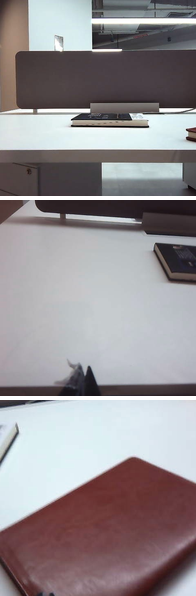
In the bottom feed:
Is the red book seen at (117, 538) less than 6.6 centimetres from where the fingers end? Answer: Nope.
